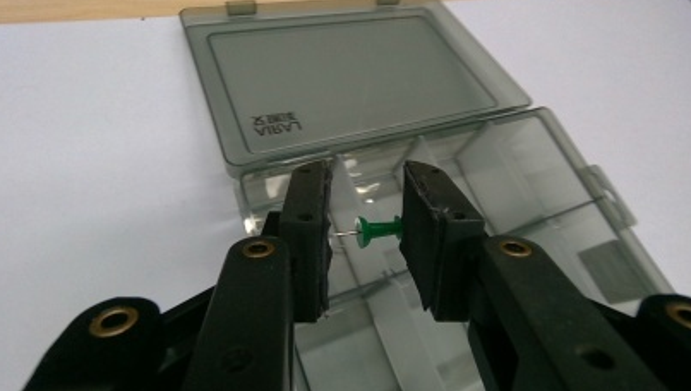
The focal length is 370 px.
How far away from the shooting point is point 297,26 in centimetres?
25.8

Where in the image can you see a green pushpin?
(378, 234)

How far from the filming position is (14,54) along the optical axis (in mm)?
206

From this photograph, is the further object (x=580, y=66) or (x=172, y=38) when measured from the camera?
(x=580, y=66)

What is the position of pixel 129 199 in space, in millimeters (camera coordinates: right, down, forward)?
(-110, 2, 189)

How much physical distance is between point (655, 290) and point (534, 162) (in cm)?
9.6

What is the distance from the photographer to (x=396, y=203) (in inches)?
8.86

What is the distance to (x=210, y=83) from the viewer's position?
218 millimetres

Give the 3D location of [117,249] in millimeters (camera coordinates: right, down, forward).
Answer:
(-110, 26, 177)

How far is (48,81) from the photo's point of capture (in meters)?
0.20

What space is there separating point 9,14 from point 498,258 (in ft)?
1.01

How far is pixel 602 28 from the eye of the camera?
1.194ft

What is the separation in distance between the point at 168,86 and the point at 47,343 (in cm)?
14.6

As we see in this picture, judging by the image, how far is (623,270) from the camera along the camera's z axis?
21.2cm

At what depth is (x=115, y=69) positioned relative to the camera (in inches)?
8.57

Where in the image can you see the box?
(530, 184)

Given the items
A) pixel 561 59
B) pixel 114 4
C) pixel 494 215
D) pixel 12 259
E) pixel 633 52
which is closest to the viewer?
pixel 12 259

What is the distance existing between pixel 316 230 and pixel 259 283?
1.9 cm

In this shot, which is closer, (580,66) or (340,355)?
(340,355)
